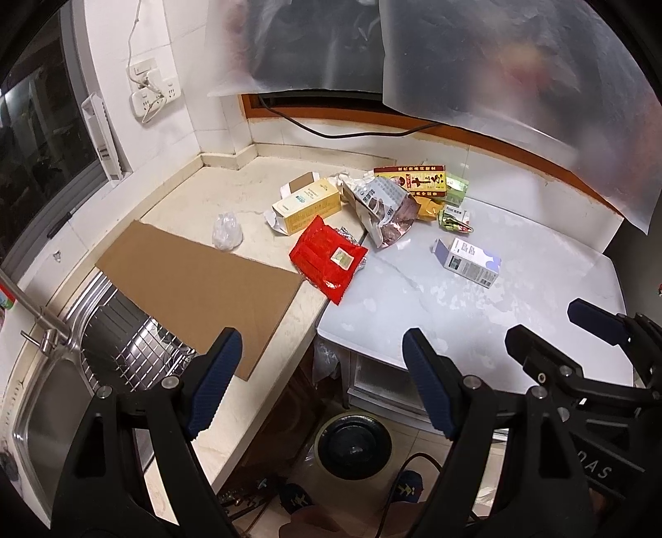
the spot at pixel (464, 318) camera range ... 33 cm.
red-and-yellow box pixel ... (414, 182)
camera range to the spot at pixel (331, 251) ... 36 cm.
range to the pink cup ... Not found.
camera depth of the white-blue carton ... 36 cm.
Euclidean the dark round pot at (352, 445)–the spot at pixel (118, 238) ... 101 cm.
